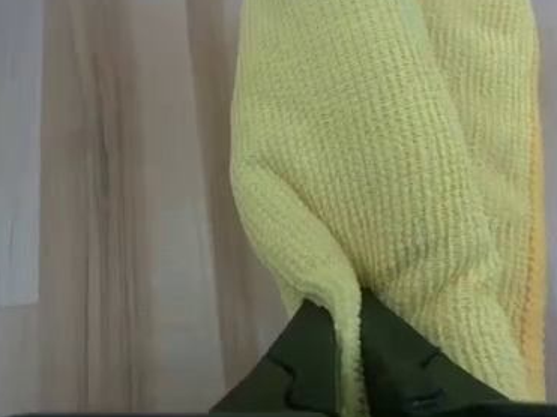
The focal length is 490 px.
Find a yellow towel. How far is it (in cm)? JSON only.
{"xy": [386, 153], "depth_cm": 11.3}
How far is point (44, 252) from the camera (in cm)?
11.6
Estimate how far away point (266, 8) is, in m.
0.131
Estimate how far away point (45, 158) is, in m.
0.124
